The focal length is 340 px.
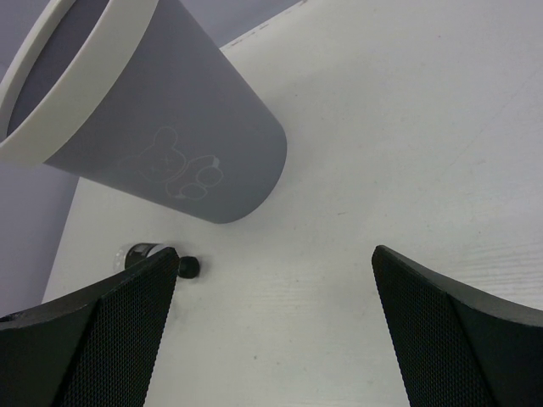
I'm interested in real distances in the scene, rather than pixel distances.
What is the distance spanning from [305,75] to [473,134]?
26.7cm

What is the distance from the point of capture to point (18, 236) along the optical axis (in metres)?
0.743

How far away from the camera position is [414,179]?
1.166 feet

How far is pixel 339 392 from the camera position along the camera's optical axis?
0.320 metres

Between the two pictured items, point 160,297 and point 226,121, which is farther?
point 226,121

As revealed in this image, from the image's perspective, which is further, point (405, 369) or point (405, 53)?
point (405, 53)

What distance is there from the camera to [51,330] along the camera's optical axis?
0.220ft

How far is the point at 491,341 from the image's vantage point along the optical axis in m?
0.068

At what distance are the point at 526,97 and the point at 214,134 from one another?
1.025ft

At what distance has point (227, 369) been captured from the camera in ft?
1.304

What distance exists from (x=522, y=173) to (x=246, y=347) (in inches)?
13.35

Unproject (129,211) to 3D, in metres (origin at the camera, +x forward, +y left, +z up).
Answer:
(0.648, 0.290, -0.005)

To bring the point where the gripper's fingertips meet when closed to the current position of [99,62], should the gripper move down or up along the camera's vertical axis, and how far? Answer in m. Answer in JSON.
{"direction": "up", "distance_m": 0.124}

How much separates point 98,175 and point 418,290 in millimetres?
306

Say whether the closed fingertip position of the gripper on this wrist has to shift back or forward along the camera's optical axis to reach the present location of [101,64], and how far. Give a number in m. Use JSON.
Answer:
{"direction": "forward", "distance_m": 0.089}

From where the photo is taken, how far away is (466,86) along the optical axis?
1.183ft

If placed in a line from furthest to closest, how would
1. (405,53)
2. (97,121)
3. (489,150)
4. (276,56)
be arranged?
(276,56) > (405,53) > (489,150) > (97,121)

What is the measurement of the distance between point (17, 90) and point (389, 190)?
0.445m

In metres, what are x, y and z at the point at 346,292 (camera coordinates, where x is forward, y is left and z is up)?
(0.352, -0.072, -0.088)

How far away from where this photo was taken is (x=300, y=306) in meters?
0.374

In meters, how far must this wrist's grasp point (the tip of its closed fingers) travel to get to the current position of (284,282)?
0.258

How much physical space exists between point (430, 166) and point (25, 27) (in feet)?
2.774

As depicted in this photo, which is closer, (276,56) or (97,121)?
(97,121)

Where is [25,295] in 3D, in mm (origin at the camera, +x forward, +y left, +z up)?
(733, 562, -193)

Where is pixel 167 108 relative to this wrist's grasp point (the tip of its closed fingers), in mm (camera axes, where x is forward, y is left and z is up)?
(147, 98, 108)

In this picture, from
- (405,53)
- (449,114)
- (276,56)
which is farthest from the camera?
(276,56)

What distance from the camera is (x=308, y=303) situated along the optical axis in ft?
1.217
